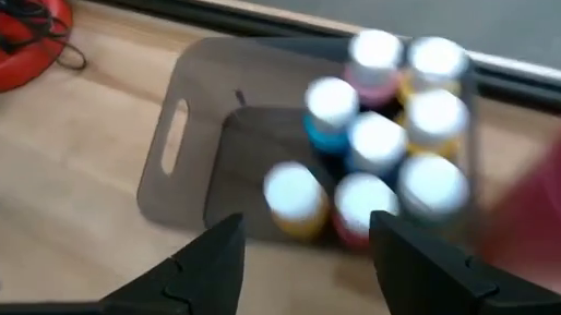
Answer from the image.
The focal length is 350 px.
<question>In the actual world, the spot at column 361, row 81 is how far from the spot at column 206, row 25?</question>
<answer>~8.8 inches</answer>
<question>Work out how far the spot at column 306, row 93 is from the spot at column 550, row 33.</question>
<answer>~52.8 inches</answer>
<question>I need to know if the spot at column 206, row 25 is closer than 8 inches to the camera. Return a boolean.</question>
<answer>false</answer>
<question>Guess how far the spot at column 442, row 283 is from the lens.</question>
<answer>~2.6 inches</answer>
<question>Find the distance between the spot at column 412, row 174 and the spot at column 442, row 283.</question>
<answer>~4.2 inches</answer>
